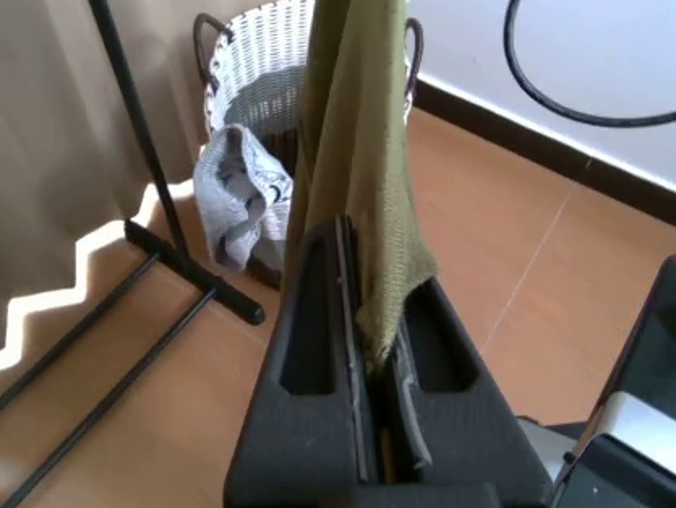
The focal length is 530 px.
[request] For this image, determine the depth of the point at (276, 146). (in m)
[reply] approximately 1.201 m
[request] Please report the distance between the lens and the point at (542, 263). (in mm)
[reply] approximately 1186 mm
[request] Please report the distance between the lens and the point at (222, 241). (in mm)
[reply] approximately 707 mm
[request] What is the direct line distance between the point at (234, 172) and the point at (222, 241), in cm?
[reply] approximately 9.2 cm
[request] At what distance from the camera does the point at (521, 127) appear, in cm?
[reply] approximately 133.5 cm
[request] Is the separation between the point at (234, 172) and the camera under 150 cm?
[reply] yep
